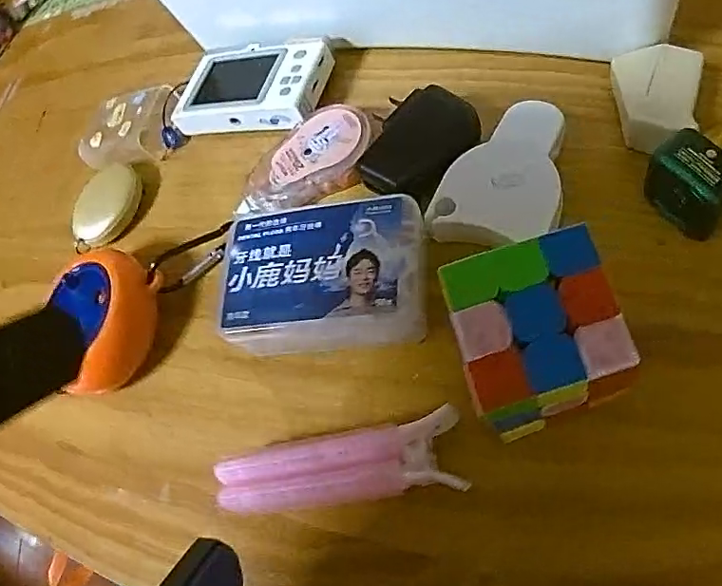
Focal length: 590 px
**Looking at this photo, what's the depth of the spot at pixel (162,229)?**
32.9 centimetres, roughly.

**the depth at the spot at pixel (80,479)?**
Depth: 28.5 centimetres.

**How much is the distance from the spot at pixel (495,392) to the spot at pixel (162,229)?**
Roughly 23.0 centimetres.

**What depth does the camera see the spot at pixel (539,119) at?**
The spot at pixel (539,119) sits about 25.6 centimetres away.

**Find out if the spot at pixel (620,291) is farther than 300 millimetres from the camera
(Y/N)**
N

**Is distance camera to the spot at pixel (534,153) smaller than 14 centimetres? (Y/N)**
N

